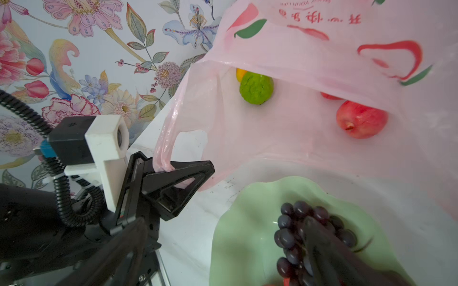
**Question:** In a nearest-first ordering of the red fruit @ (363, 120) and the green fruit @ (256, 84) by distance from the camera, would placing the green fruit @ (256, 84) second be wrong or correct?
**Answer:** Correct.

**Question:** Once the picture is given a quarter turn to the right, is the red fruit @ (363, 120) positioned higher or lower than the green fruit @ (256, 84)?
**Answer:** Lower.

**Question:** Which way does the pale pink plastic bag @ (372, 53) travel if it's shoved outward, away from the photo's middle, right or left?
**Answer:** Right.

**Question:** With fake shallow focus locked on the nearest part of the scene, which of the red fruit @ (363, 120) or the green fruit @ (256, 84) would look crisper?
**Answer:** The red fruit.

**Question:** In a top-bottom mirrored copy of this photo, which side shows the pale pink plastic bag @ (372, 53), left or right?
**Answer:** Right.

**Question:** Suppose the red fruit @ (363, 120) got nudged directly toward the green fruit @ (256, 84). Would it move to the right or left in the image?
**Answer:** Left.

